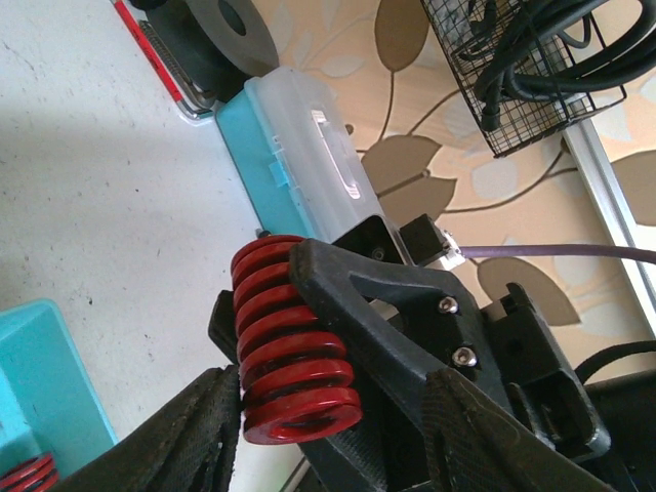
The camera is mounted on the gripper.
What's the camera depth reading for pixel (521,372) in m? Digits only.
0.148
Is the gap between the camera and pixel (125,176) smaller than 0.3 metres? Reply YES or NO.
NO
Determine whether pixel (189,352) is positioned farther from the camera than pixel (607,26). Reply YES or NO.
NO
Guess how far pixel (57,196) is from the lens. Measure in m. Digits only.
0.330
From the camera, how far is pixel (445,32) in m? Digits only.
0.482
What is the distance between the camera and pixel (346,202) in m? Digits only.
0.508
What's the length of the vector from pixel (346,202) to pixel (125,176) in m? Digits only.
0.251
